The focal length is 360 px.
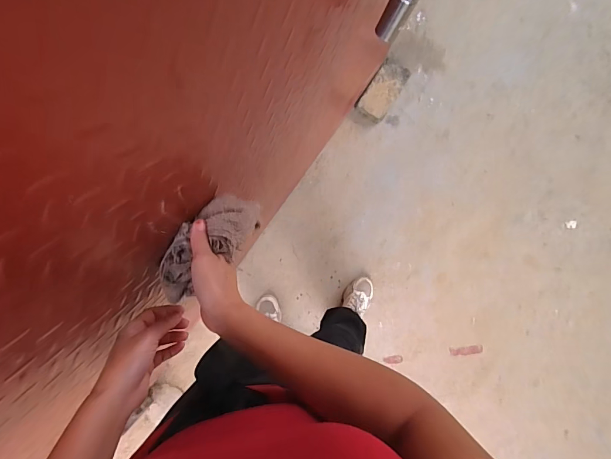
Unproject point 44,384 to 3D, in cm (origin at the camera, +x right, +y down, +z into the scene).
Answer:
(-27.3, 16.1, 37.1)

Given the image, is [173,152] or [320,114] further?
[320,114]

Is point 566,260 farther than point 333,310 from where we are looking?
Yes

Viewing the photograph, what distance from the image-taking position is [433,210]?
4.700 ft

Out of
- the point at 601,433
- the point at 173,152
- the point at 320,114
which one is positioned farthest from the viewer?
the point at 601,433

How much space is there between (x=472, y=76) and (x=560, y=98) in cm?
40.8

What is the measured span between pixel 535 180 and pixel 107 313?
64.41 inches

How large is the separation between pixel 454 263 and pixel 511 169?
1.551ft

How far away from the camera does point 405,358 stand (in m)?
1.364

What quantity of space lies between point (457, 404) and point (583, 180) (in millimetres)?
1042

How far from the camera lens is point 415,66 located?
58.67 inches

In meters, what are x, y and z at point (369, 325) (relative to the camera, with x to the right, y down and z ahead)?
(0.245, 0.366, 1.358)

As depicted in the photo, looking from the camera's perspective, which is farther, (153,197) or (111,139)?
(153,197)

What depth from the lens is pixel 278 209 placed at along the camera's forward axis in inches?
53.99

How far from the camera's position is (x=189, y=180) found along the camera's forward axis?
380mm

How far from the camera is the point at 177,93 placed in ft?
0.849

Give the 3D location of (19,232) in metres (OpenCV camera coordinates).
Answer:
(-0.166, 0.002, 0.207)

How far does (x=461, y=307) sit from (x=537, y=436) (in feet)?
1.817

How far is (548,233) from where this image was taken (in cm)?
146.2

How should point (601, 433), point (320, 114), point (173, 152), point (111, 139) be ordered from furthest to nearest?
point (601, 433)
point (320, 114)
point (173, 152)
point (111, 139)

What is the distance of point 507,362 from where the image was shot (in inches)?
54.91

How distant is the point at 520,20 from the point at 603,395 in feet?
5.253

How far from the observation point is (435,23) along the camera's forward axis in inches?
60.01
